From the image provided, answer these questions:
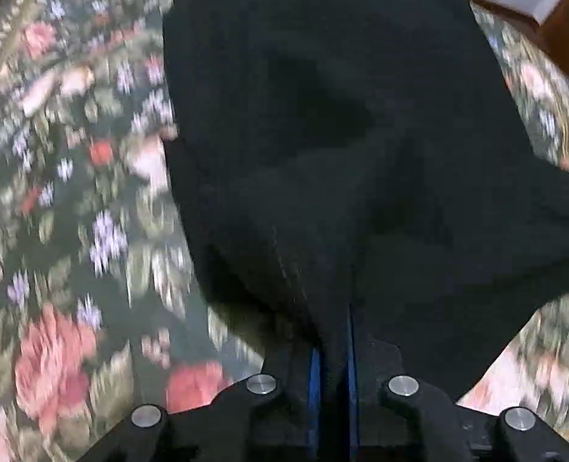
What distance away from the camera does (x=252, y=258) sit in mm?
129

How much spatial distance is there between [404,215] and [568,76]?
2.29 metres

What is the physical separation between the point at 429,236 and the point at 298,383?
11.0 cm

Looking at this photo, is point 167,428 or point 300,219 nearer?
point 167,428

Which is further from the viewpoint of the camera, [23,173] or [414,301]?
[23,173]

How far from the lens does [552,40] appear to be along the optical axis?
163.4 cm

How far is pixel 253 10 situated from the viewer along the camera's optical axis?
238mm

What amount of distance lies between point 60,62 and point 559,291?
47.6 cm

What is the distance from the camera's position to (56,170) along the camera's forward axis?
0.665ft

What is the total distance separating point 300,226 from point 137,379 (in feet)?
0.29

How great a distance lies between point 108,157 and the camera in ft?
0.68

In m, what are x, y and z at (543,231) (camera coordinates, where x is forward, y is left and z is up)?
(0.184, -0.153, -0.001)

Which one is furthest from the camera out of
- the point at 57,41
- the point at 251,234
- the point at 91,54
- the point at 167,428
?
the point at 57,41

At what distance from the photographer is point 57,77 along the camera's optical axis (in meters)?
0.24

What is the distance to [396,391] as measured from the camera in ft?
0.25

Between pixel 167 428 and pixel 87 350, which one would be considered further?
pixel 87 350

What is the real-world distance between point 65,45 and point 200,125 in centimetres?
29.7

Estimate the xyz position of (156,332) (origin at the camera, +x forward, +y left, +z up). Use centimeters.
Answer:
(14.4, 5.3, -4.1)

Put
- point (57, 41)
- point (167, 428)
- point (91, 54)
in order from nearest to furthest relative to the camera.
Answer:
point (167, 428) → point (91, 54) → point (57, 41)

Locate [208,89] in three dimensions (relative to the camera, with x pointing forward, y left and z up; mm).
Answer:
(205, 46, 82)

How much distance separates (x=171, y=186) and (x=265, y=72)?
0.09m

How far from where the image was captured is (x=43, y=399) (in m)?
0.13

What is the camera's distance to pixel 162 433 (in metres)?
0.07
